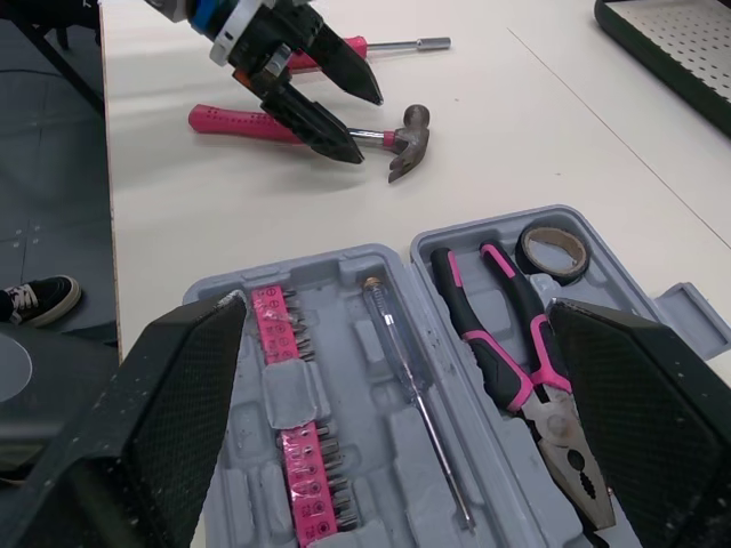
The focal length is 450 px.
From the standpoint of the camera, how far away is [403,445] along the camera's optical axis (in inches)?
7.98

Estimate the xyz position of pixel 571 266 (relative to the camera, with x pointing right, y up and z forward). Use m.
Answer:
(0.125, 0.007, 0.273)

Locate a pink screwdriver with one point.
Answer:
[355, 45]

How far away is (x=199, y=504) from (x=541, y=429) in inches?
7.06

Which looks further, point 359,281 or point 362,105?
point 362,105

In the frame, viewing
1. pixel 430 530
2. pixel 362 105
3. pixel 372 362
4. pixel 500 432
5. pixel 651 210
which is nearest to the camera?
pixel 430 530

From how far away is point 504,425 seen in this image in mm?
210

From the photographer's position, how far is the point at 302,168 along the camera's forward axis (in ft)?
1.075

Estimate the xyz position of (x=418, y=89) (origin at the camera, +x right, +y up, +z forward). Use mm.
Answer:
(45, 166, 392)

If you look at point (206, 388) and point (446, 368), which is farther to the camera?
point (446, 368)

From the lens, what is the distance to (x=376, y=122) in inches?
14.20

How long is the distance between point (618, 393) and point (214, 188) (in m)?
0.292

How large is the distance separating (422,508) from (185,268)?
190 mm

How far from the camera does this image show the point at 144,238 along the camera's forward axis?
287mm

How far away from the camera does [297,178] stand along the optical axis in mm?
321

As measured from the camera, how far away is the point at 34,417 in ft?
0.979

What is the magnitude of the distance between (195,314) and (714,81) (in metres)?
0.502

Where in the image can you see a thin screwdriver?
[401,354]

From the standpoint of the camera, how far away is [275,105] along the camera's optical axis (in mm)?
296
